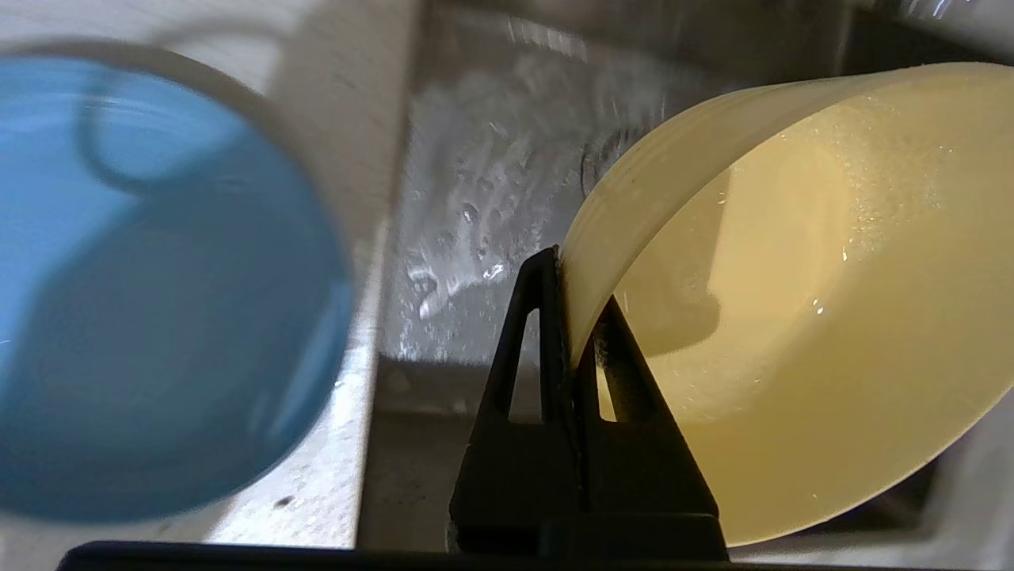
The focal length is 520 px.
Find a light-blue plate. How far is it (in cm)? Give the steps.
Pixel: (150, 286)
Opposite edges: (176, 82), (176, 513)
Apparent span = 513 - 82 = 431 px
True span ≈ 20.5 cm
Distance = focal length · true span / apparent span = 520 · 20.5 / 431 = 24.7 cm
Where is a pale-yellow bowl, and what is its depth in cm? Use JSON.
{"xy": [801, 301], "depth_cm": 16.7}
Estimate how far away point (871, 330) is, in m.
0.16
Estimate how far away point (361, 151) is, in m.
0.26
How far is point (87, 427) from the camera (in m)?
0.24
